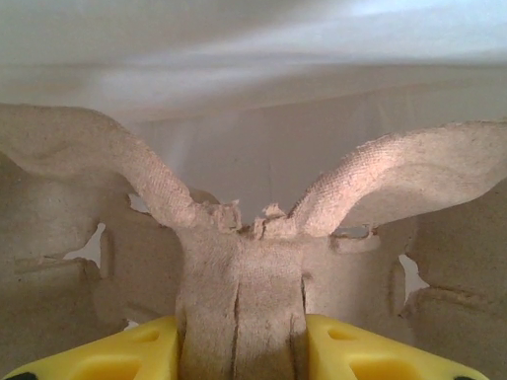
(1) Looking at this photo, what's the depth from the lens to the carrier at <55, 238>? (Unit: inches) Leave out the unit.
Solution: 4.9
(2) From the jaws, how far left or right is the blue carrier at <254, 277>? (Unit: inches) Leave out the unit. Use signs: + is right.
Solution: Can't see any blue carrier.
